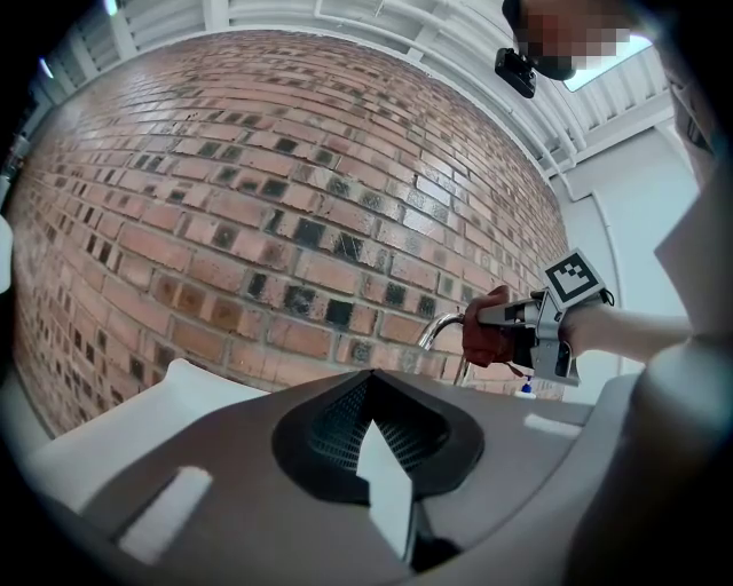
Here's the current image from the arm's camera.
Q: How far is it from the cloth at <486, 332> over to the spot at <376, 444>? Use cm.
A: around 28.8 cm
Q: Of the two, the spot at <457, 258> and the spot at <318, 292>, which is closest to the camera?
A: the spot at <318, 292>
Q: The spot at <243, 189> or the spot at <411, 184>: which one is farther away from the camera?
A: the spot at <411, 184>
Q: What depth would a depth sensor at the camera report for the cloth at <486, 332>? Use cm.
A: around 24.5 cm
